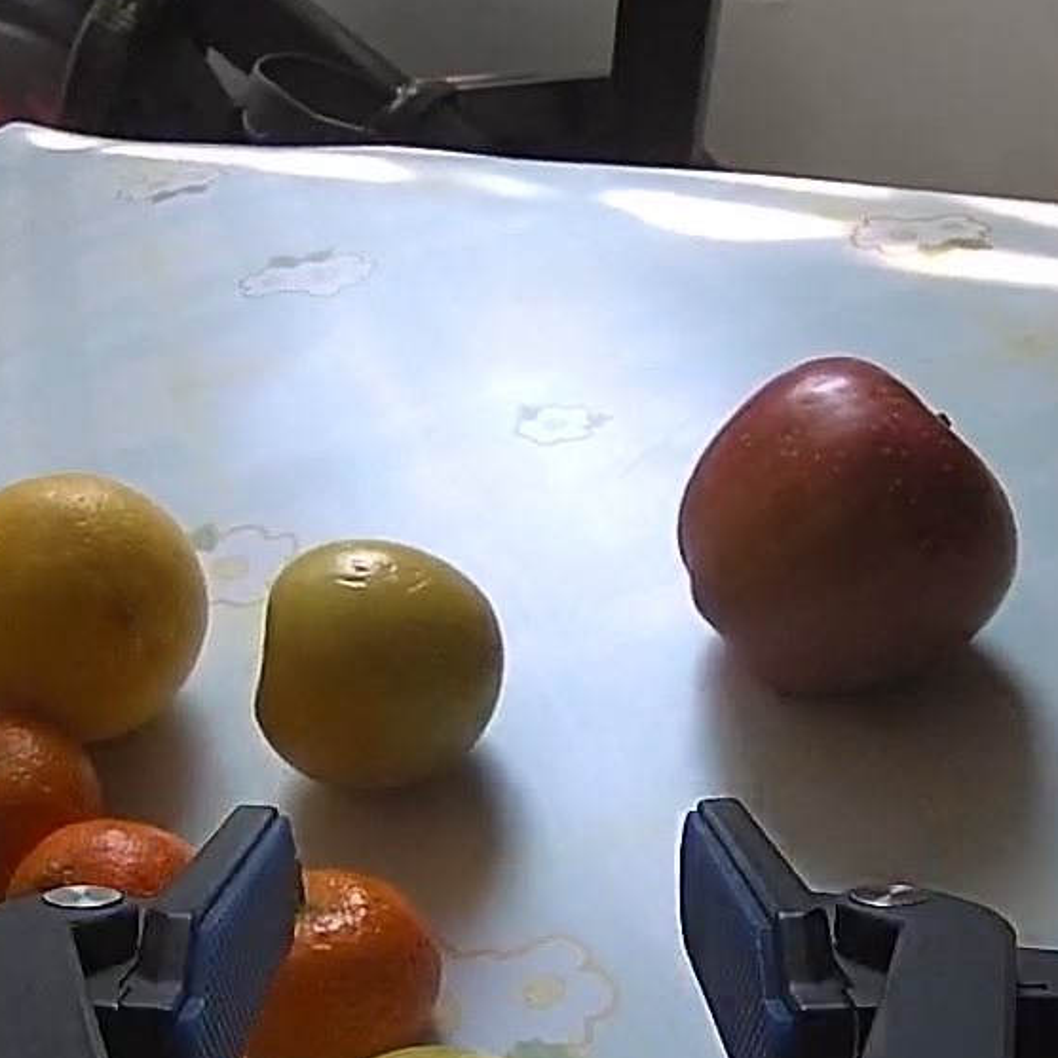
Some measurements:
pos of the large yellow citrus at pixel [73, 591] relative to cam, x right, y up, z forward, in meters
(-0.082, -0.017, 0.266)
Using a camera-centered coordinate system with x right, y up, z forward, where is the brownish-red wrinkled apple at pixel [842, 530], in meters?
(0.059, -0.004, 0.240)
